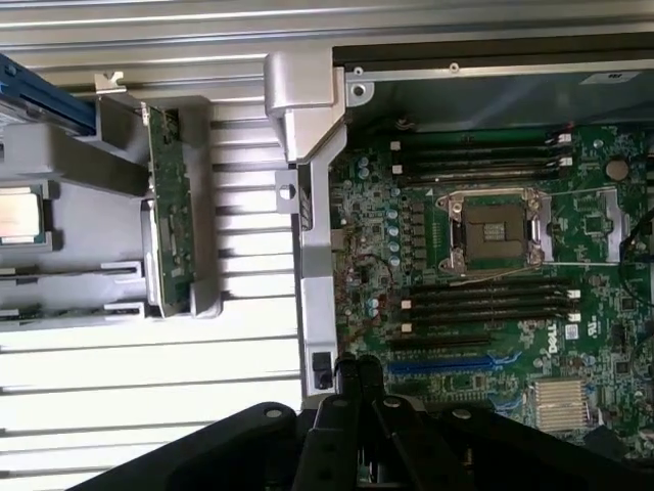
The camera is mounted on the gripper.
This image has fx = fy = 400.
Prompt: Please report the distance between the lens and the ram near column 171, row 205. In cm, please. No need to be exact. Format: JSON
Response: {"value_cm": 32}

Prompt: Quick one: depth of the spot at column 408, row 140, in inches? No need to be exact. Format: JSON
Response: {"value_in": 14}

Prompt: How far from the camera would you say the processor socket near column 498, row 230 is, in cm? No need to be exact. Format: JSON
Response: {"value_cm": 36}

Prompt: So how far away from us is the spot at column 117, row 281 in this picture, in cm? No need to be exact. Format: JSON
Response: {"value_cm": 37}

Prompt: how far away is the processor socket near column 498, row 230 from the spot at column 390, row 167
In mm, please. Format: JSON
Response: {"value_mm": 112}

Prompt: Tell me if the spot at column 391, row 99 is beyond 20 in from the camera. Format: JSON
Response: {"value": false}

